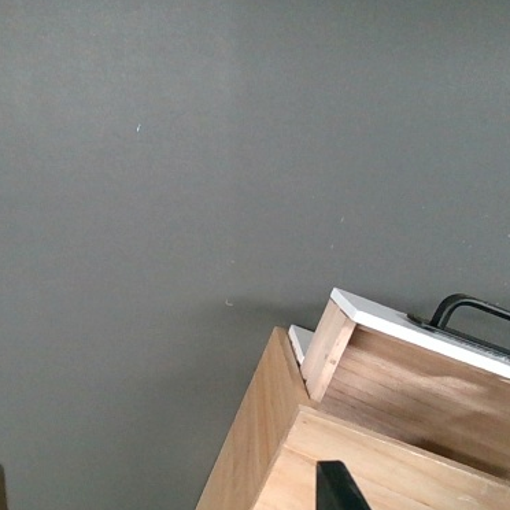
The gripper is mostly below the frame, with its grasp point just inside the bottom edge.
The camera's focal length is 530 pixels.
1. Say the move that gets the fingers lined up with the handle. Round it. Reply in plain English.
Move the gripper 0.20 metres to the right and 0.04 metres up.
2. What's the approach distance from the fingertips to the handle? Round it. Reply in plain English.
Estimated 0.24 metres.
